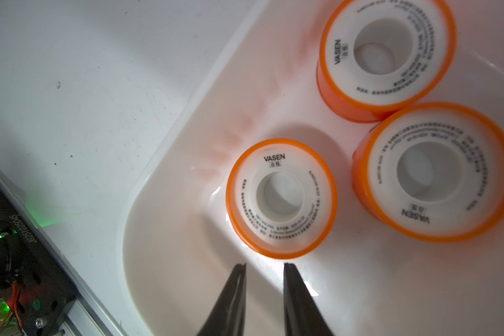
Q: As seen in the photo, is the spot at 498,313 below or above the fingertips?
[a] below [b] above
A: a
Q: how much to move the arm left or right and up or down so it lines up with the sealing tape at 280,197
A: 0.6 inches to the right, 0.2 inches up
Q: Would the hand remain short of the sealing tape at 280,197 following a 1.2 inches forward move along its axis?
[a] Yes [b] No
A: a
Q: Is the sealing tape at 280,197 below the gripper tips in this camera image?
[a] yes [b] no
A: b
